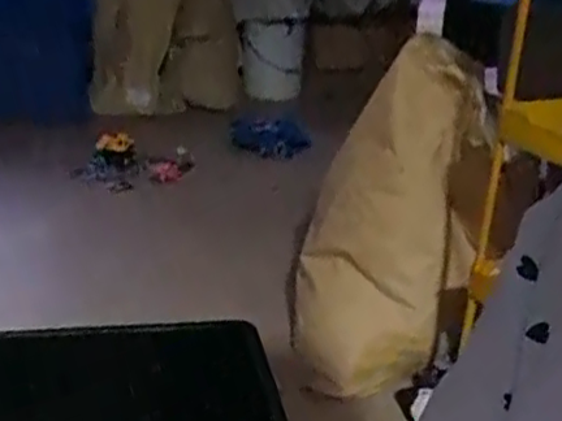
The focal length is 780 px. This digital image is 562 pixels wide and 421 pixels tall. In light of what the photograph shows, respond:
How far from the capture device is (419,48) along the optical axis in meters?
1.478

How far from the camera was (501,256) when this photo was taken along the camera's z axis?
128.6 cm

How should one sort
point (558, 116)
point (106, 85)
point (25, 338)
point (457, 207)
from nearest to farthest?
point (25, 338) < point (558, 116) < point (457, 207) < point (106, 85)

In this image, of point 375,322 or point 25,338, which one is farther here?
point 375,322

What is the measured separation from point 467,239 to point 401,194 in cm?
15.6

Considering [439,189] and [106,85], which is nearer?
[439,189]

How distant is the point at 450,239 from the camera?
148.2cm

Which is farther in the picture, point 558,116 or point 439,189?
point 439,189

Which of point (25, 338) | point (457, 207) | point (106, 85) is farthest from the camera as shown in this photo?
point (106, 85)

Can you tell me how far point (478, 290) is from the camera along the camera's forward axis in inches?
47.88

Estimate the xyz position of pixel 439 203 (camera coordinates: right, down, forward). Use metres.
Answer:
(0.307, -0.014, 1.509)

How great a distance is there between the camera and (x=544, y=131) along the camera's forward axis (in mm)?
1210

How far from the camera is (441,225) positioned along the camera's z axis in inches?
59.82

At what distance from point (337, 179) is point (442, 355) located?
1.333 ft

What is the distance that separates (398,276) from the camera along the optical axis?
151.1 cm

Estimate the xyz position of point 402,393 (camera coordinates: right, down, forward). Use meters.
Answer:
(0.236, 0.354, 1.509)

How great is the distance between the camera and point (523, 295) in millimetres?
287

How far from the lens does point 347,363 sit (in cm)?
150.7

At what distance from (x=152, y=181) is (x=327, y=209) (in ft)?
4.672

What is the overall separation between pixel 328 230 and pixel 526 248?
121.9 cm

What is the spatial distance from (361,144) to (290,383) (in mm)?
473

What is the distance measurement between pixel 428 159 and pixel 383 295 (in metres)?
0.278

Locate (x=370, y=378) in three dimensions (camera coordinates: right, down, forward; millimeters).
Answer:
(173, 327, 1512)
